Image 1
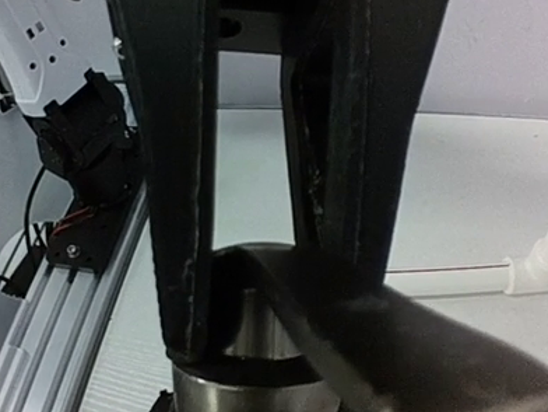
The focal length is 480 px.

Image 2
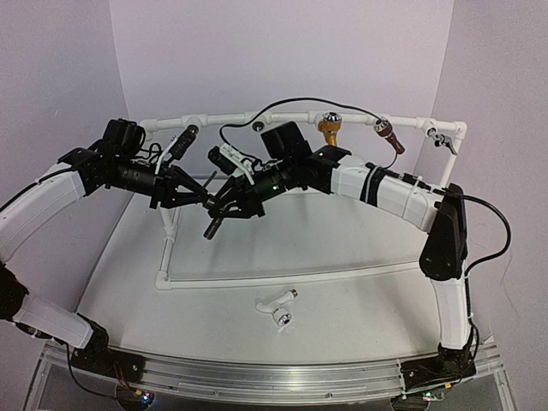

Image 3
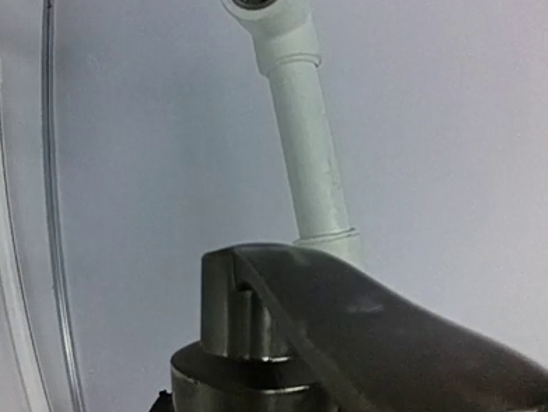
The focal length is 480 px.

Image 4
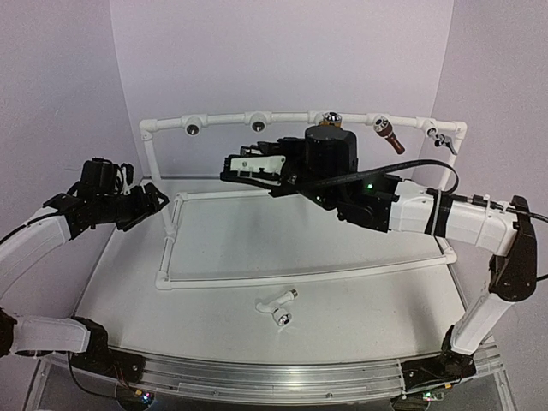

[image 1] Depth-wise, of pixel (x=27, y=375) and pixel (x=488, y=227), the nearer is pixel (x=27, y=375).
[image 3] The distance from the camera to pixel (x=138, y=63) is 25.8 in.
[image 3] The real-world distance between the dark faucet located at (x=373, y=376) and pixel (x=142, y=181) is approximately 24.5 in.
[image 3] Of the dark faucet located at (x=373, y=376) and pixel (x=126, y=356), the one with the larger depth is pixel (x=126, y=356).
